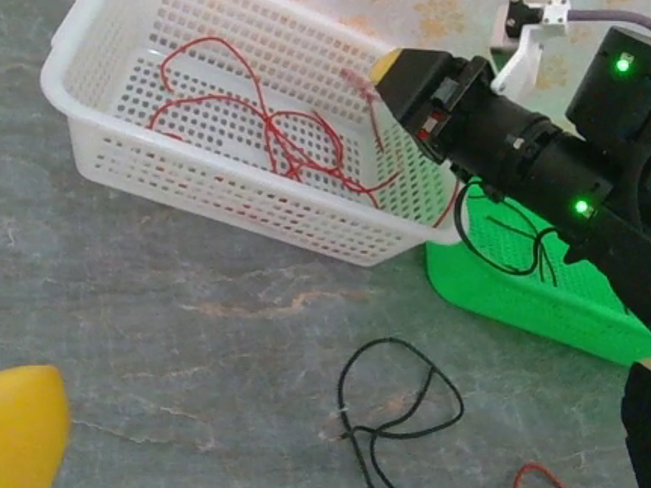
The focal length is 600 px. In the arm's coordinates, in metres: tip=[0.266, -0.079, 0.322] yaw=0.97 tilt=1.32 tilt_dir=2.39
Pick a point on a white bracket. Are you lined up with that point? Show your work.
White bracket: pixel (517, 74)
Going straight down, the gripper lands: below the picture
Gap right in the picture ~ 0.170 m
Gap up in the picture ~ 0.296 m
Picture right, in the arm's axes = (cos(yaw), sin(yaw)) = (cos(0.97), sin(0.97)) = (0.565, 0.825)
Picture up, in the arm's axes = (-sin(yaw), cos(yaw)) = (-0.825, 0.565)
Move = gap right * picture right + gap up * picture up = 0.170 * (0.565, 0.825) + 0.296 * (-0.825, 0.565) = (-0.148, 0.307) m
Target = tip + move = (0.266, -0.079) + (-0.148, 0.307) = (0.118, 0.228) m
Length of the move = sqrt((-0.148)**2 + 0.307**2) = 0.341 m
Lined up (within 0.02 m)? 0.341 >= 0.02, so no
